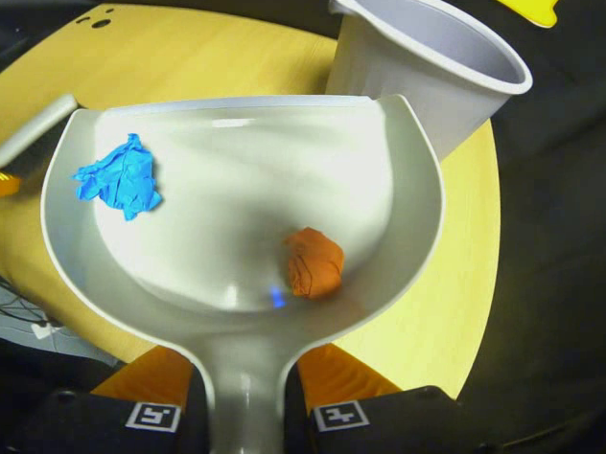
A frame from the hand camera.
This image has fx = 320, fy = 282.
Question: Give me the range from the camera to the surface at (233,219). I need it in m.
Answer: 0.160 m

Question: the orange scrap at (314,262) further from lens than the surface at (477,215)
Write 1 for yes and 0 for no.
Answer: 0

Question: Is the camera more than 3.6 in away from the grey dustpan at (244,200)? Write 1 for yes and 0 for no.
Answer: 1

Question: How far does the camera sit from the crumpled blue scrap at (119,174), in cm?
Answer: 14.8 cm

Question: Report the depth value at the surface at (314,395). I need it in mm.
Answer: 90 mm

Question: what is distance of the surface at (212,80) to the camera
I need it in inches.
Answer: 10.2 in

